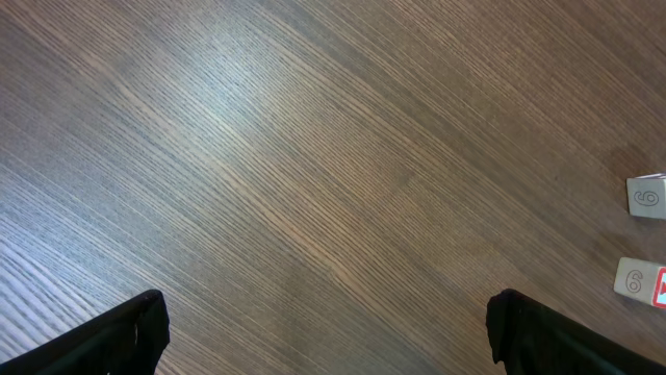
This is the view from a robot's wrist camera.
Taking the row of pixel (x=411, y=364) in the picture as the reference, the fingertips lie above it.
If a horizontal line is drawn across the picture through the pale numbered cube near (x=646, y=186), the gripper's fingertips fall below it.
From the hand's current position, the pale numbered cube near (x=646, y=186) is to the right.
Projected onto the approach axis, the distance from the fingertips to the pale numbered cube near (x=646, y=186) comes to 0.16 m.
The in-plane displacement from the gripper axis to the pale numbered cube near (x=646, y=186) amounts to 0.24 m to the right and 0.04 m down.
